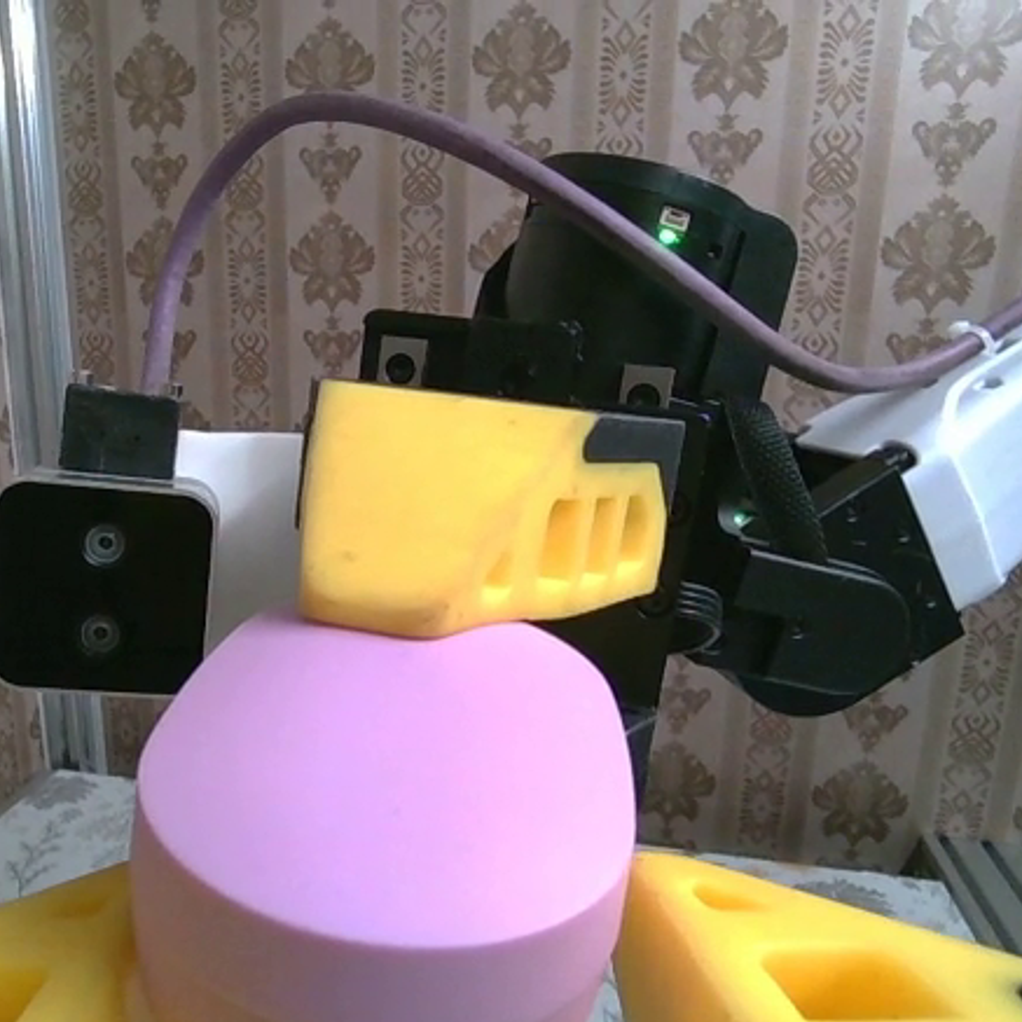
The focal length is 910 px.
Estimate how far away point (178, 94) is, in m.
0.700
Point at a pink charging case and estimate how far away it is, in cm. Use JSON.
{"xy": [366, 843], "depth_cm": 6.3}
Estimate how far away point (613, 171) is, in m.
0.215
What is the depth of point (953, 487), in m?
0.245
